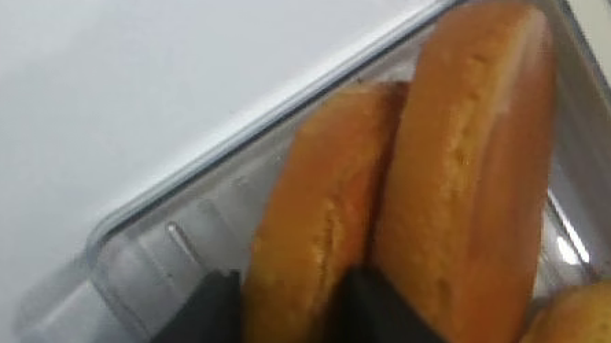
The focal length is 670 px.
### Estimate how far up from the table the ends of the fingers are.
To bring its tips level with the table, the hand must descend 2.8 in.

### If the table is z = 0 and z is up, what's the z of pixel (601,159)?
Pixel (601,159) is 0.6 in above the table.

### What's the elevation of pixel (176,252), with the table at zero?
Measured up from the table, pixel (176,252) is at 0.0 in.

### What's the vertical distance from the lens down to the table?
The lens's height over the table is 7.3 in.

